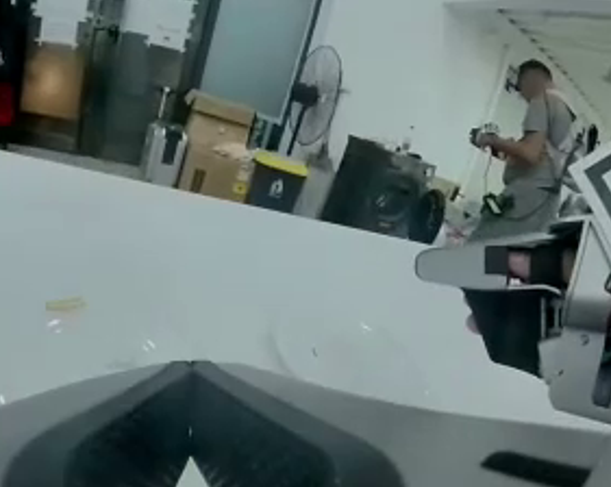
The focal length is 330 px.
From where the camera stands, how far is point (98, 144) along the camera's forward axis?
2.396 metres

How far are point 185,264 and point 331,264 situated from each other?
245mm

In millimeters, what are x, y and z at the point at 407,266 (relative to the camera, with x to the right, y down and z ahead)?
(193, 44, 656)

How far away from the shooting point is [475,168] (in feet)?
12.957

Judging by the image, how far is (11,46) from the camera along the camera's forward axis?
4.658 feet

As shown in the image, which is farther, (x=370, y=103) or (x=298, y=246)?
(x=370, y=103)

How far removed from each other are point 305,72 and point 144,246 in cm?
288.1

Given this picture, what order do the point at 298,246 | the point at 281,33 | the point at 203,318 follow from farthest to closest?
the point at 281,33 → the point at 298,246 → the point at 203,318

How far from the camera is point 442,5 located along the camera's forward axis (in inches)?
110.84

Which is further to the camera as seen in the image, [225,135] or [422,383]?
[225,135]

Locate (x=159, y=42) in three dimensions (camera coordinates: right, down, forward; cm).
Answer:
(-110.4, -168.2, 222.3)

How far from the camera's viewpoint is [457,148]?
3671 mm

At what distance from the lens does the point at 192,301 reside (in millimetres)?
320

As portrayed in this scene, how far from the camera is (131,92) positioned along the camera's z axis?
2314mm

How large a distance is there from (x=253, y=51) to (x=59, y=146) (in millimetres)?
1977

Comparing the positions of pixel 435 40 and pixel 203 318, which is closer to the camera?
pixel 203 318

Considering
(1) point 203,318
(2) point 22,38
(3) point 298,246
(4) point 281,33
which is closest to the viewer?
(1) point 203,318

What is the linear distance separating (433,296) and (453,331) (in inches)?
3.30

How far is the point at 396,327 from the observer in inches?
17.96

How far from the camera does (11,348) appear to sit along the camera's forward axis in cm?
16.4

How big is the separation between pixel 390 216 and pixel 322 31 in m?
1.659

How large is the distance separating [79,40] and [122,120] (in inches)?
31.52

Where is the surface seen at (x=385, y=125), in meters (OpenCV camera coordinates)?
(0.799, -1.087, 3.125)
